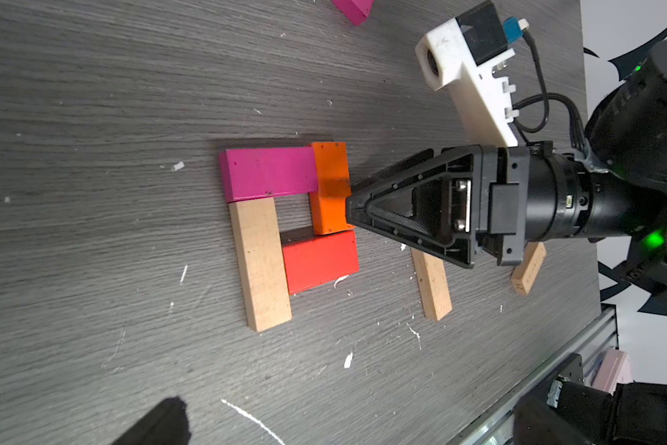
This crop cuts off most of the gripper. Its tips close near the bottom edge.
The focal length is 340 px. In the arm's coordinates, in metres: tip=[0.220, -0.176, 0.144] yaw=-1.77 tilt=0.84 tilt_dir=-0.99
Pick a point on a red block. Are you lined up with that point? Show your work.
Red block: at (319, 258)
Spot straight below the gripper: (204, 335)
Error right in the image ≈ 0.070 m
Error up in the image ≈ 0.042 m
Image right, in the arm's axes = (cos(yaw), sin(yaw)) = (cos(-1.77), sin(-1.77)) = (-0.198, -0.980)
Image up, in the arm's axes = (-sin(yaw), cos(yaw)) = (0.980, -0.198)
Move = error right · image right + error up · image up = 0.070 · (-0.198, -0.980) + 0.042 · (0.980, -0.198) = (0.027, -0.077) m
Target = tip + move = (0.220, -0.176) + (0.027, -0.077) = (0.247, -0.253) m
Length of the move = √(0.027² + (-0.077)²) = 0.082 m
Lined up (within 0.02 m)? 0.082 ≥ 0.02, so no
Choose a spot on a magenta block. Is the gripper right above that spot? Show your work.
Magenta block: at (268, 173)
Spot straight below the gripper: (204, 335)
Error right in the image ≈ 0.030 m
Error up in the image ≈ 0.092 m
Image right, in the arm's axes = (cos(yaw), sin(yaw)) = (cos(-1.77), sin(-1.77)) = (-0.198, -0.980)
Image up, in the arm's axes = (-sin(yaw), cos(yaw)) = (0.980, -0.198)
Move = error right · image right + error up · image up = 0.030 · (-0.198, -0.980) + 0.092 · (0.980, -0.198) = (0.084, -0.048) m
Target = tip + move = (0.220, -0.176) + (0.084, -0.048) = (0.304, -0.224) m
Length of the move = √(0.084² + (-0.048)²) = 0.097 m
Lined up (within 0.02 m)? 0.097 ≥ 0.02, so no
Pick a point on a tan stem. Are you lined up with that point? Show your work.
Tan stem: at (260, 261)
Spot straight below the gripper: (204, 335)
Error right in the image ≈ 0.028 m
Error up in the image ≈ 0.040 m
Image right, in the arm's axes = (cos(yaw), sin(yaw)) = (cos(-1.77), sin(-1.77)) = (-0.198, -0.980)
Image up, in the arm's axes = (-sin(yaw), cos(yaw)) = (0.980, -0.198)
Move = error right · image right + error up · image up = 0.028 · (-0.198, -0.980) + 0.040 · (0.980, -0.198) = (0.034, -0.035) m
Target = tip + move = (0.220, -0.176) + (0.034, -0.035) = (0.254, -0.211) m
Length of the move = √(0.034² + (-0.035)²) = 0.049 m
Lined up (within 0.02 m)? 0.049 ≥ 0.02, so no
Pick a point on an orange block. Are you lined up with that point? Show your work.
Orange block: at (331, 187)
Spot straight below the gripper: (204, 335)
Error right in the image ≈ 0.079 m
Error up in the image ≈ 0.088 m
Image right, in the arm's axes = (cos(yaw), sin(yaw)) = (cos(-1.77), sin(-1.77)) = (-0.198, -0.980)
Image up, in the arm's axes = (-sin(yaw), cos(yaw)) = (0.980, -0.198)
Move = error right · image right + error up · image up = 0.079 · (-0.198, -0.980) + 0.088 · (0.980, -0.198) = (0.071, -0.095) m
Target = tip + move = (0.220, -0.176) + (0.071, -0.095) = (0.291, -0.271) m
Length of the move = √(0.071² + (-0.095)²) = 0.119 m
Lined up (within 0.02 m)? 0.119 ≥ 0.02, so no
